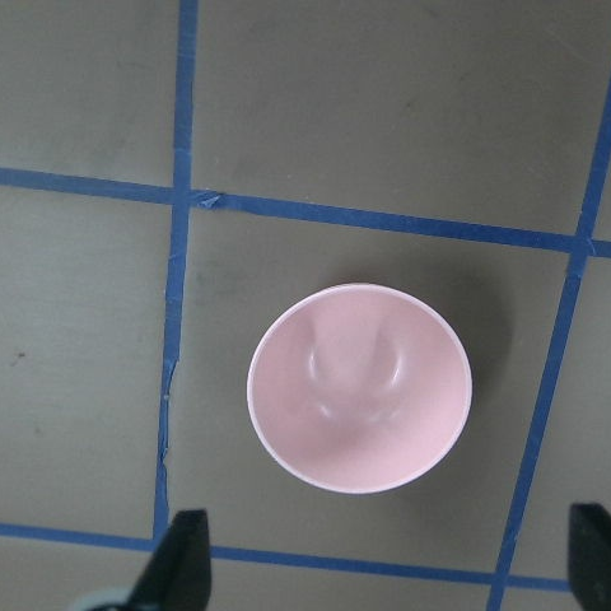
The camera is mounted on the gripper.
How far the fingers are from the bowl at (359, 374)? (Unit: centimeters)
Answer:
20.6 centimeters.
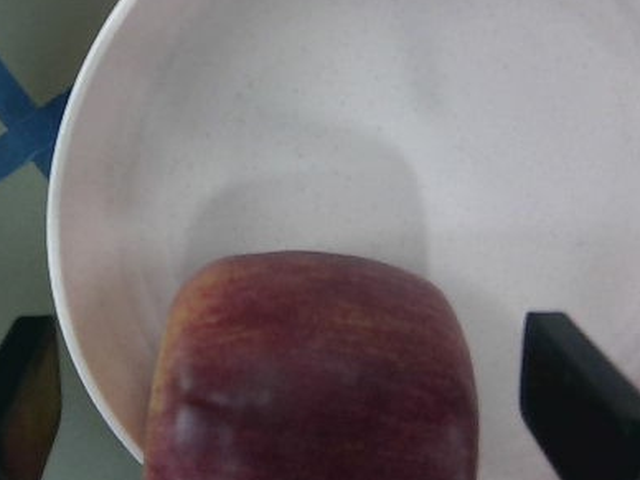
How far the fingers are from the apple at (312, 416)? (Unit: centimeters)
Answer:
1.9 centimeters.
